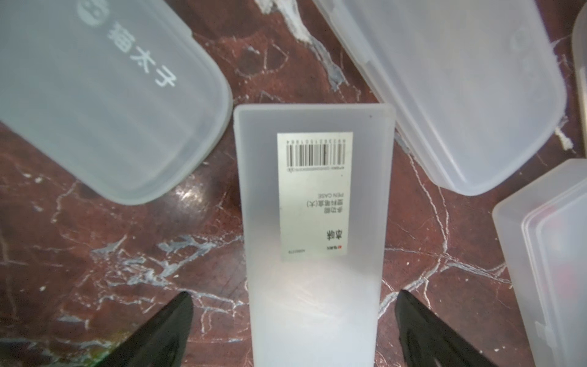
Find the left/right offset of the barcode case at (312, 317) relative to the tips of the gripper. Measure in inches. Digits only. Use signs: + is right. 0.4
Approach-axis distance from fingertips to the barcode case, please. Measure in inches. Digits only. 0.2
